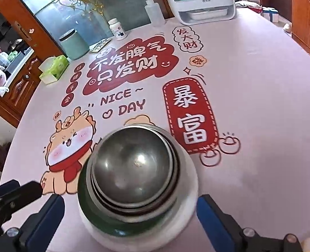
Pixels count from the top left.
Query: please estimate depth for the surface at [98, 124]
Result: ~43 centimetres
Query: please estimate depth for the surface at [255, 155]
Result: ~27 centimetres
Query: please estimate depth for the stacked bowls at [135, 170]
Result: ~23 centimetres
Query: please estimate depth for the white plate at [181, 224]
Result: ~23 centimetres
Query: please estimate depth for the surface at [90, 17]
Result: ~70 centimetres
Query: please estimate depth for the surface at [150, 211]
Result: ~20 centimetres
